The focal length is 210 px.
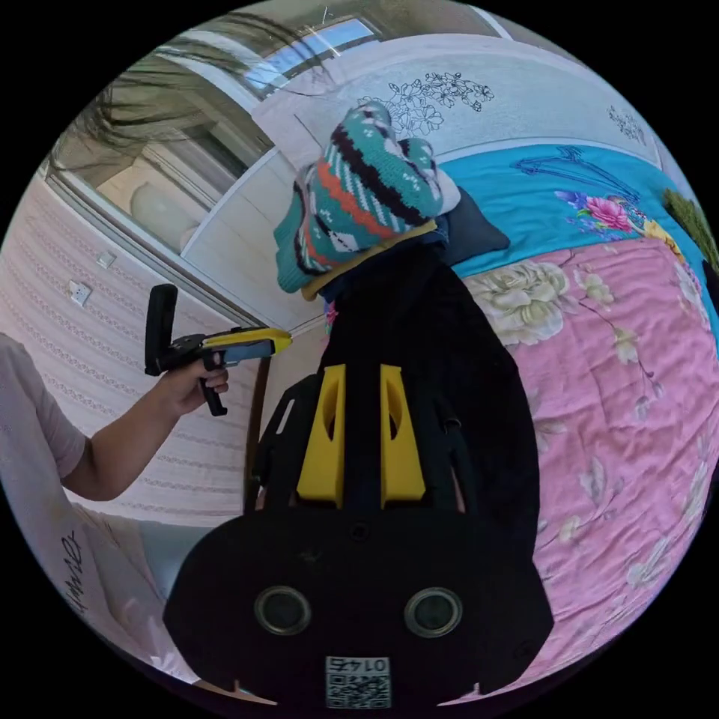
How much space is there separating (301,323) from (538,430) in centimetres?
169.6

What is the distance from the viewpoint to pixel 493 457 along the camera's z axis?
194mm

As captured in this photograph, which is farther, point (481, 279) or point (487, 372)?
point (481, 279)

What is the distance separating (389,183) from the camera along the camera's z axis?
7.85 inches

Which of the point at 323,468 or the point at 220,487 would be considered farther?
the point at 220,487

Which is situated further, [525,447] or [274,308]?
[274,308]

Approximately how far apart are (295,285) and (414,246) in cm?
26.3

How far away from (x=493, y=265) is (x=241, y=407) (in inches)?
67.10

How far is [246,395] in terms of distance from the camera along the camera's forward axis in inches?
59.55

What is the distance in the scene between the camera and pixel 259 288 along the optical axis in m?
1.30

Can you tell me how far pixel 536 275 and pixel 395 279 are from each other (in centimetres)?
26.7

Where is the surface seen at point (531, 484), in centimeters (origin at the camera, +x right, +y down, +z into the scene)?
(18.5, 12.9, 16.2)

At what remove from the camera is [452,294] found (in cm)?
27.9

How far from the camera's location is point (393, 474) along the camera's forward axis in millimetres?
63

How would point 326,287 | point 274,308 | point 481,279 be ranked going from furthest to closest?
point 274,308 → point 326,287 → point 481,279

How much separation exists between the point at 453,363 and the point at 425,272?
0.524ft

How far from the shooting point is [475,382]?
0.23 metres

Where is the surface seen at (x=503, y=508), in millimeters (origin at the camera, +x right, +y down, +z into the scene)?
(155, 155, 167)

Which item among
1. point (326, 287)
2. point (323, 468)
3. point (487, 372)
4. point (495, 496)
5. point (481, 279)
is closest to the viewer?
point (323, 468)

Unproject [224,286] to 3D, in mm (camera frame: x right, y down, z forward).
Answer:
(-968, -563, 1234)

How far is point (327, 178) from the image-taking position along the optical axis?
0.731 ft

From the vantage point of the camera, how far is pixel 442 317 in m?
0.28

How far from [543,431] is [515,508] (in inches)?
4.20
